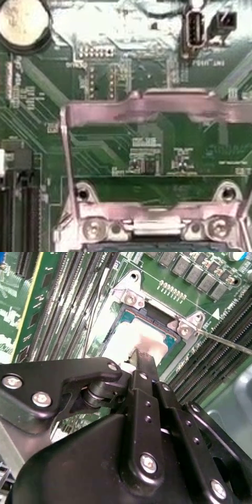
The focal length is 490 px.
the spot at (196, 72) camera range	19 cm
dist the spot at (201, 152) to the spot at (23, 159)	7 cm
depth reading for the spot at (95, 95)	19 cm
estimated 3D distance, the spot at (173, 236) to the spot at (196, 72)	6 cm
